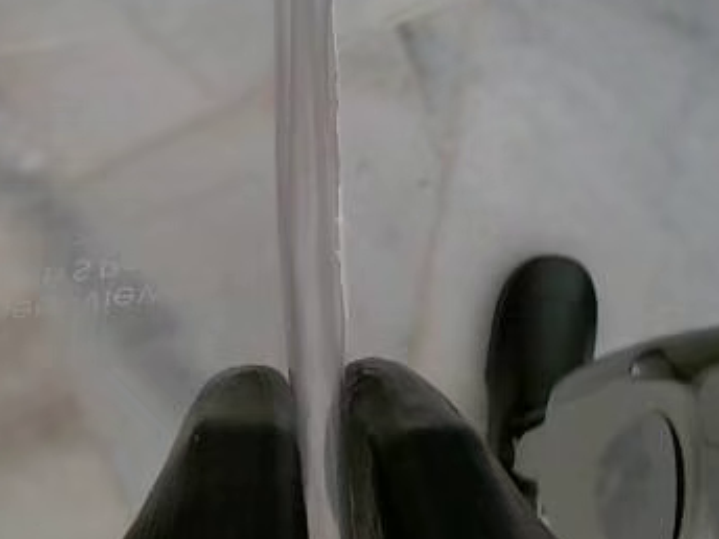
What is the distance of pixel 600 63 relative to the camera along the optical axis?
2.193ft

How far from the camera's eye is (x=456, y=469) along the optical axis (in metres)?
0.072

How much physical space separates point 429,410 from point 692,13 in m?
0.656

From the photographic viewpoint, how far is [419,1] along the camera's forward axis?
2.214 feet

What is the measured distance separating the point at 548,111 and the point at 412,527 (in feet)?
2.074

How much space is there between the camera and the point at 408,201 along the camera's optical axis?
66.8cm

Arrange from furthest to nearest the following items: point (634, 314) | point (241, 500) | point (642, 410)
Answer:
point (634, 314) → point (642, 410) → point (241, 500)

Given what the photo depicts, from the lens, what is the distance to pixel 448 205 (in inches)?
26.27

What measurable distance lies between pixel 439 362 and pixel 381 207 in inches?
5.01

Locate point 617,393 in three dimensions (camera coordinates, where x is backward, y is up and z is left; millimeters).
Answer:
(-337, -48, -98)

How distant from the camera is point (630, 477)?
1.040 feet

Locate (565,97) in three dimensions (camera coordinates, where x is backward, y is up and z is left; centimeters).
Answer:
(-66.9, 12.8, -15.1)

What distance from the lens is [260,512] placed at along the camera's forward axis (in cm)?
6.5

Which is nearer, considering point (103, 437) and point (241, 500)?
point (241, 500)

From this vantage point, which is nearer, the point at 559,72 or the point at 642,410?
the point at 642,410

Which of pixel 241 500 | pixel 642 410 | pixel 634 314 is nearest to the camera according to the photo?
pixel 241 500

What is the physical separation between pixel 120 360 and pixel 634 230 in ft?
1.334

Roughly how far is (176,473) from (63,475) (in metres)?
0.669

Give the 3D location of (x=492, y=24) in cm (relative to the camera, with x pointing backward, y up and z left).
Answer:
(-67.4, 18.5, -9.8)

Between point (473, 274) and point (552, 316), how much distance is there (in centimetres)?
7.2

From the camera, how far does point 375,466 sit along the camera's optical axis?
7.5 centimetres

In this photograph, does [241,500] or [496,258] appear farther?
[496,258]

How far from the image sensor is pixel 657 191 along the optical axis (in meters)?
0.660
